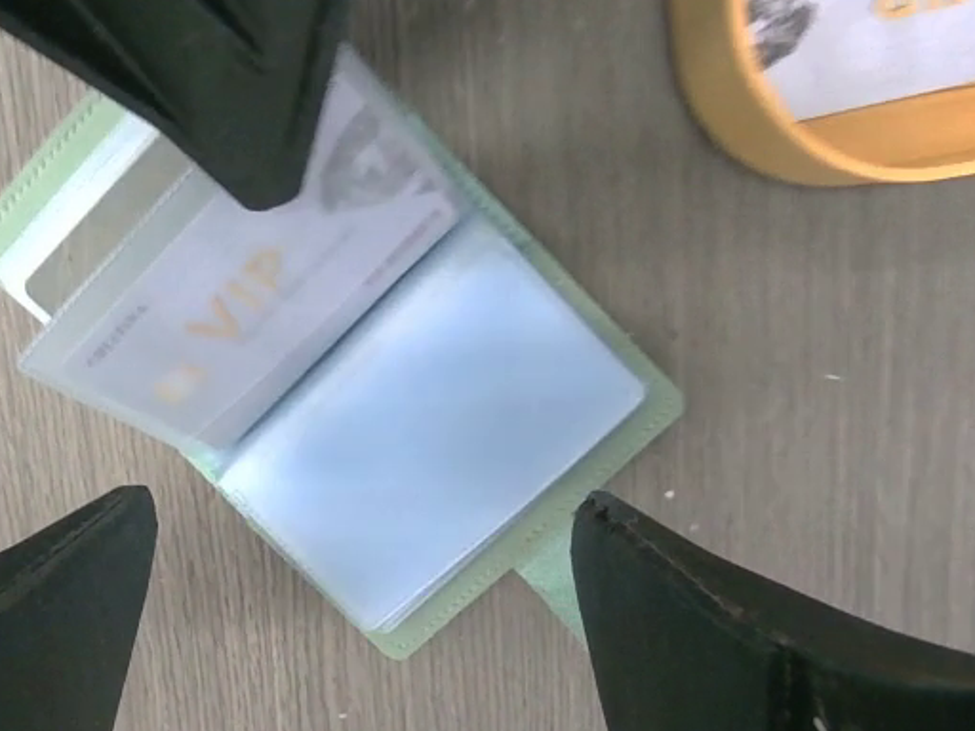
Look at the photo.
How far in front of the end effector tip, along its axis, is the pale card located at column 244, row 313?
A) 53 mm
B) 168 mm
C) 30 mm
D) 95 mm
A
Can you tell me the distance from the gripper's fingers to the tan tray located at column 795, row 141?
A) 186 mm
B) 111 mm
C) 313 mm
B
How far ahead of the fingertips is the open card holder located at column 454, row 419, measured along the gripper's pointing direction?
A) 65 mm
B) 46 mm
B
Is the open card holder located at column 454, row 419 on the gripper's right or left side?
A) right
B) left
A
